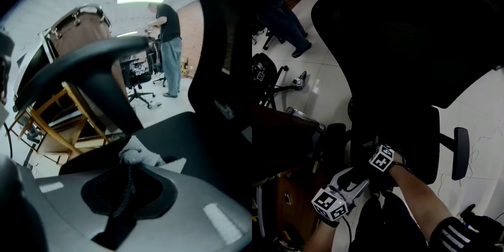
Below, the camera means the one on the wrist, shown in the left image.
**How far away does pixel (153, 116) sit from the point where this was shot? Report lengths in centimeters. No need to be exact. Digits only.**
102

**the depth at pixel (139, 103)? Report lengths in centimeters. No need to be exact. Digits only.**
133

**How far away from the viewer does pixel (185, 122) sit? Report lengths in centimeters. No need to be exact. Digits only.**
17

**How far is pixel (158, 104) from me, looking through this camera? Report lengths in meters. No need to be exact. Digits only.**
1.12

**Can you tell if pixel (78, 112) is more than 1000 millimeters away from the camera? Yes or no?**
no

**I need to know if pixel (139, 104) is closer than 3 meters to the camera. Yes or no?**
yes

